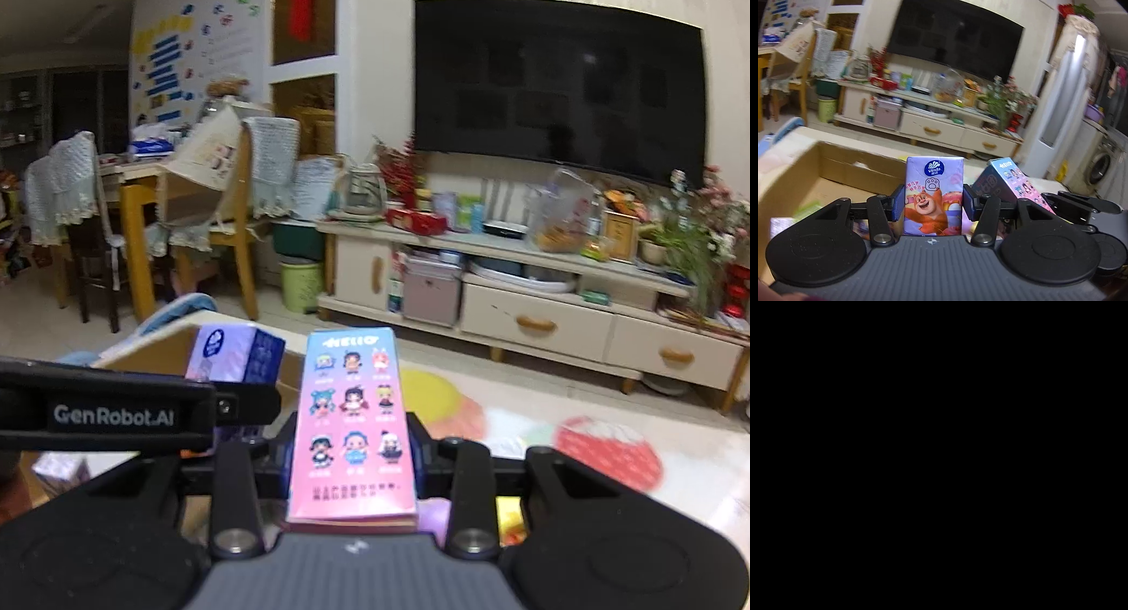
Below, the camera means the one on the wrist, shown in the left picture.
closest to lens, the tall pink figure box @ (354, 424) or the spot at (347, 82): tall pink figure box @ (354, 424)
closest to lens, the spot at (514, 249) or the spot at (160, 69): spot at (514, 249)
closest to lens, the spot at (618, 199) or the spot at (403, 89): spot at (618, 199)
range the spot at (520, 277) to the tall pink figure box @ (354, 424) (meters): 1.23
